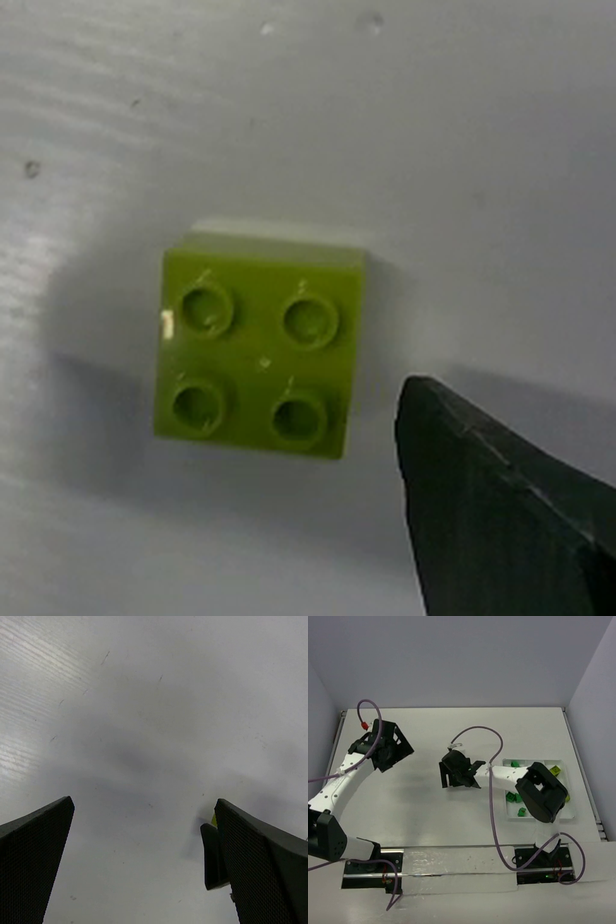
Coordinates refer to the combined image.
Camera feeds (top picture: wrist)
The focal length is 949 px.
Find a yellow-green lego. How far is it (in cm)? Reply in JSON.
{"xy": [260, 347], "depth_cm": 15.0}
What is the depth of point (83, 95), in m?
0.161
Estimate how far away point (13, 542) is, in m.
0.182
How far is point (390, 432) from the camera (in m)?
0.165
